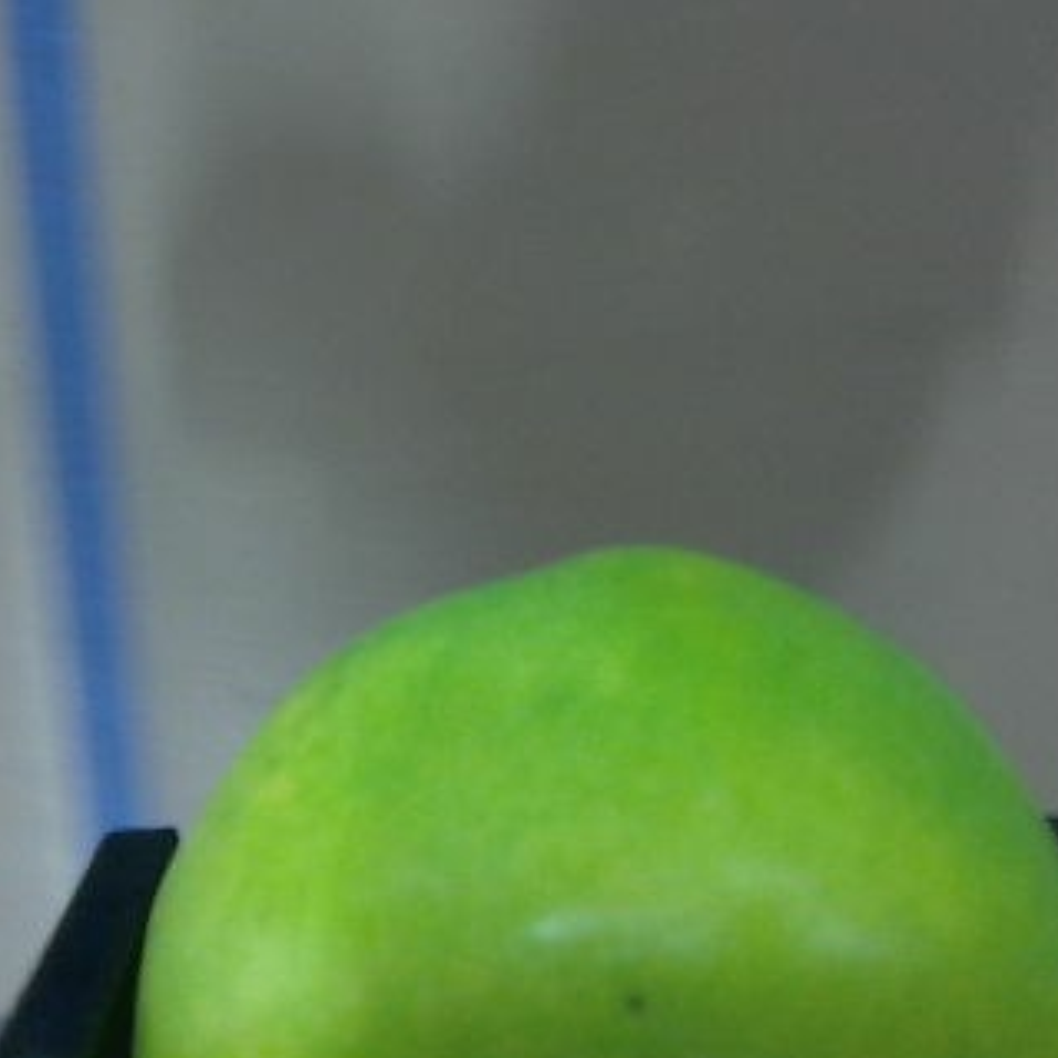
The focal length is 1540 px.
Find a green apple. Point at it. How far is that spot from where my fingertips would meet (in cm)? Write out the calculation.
Where the fingertips would meet: at (599, 869), depth ≈ 16.0 cm
Green apple: at (621, 827), depth ≈ 12.0 cm
Ahead = object depth - fingertip depth = 12.0 - 16.0 = -4.0 cm
Right of the fingertips ≈ -0.1 cm
Down from the fingertips ≈ -1.8 cm
Straight-line distance = √(ahead² + right² + down²) = √((-4.0)² + (-0.1)² + (-1.8)²) = 4.4 cm
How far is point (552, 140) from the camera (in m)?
0.217
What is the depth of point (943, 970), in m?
0.115
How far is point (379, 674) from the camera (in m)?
0.139
